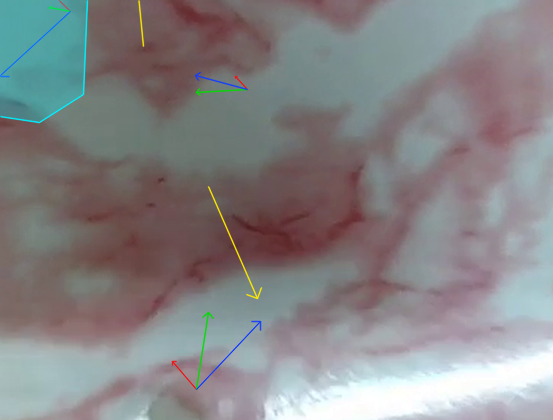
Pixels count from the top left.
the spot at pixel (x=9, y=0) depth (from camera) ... 10 centimeters
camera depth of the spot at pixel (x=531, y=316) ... 12 centimeters
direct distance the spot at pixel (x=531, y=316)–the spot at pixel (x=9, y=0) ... 12 centimeters
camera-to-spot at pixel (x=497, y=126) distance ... 11 centimeters
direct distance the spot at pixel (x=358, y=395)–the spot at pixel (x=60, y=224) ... 7 centimeters
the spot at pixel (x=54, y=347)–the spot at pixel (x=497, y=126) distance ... 9 centimeters
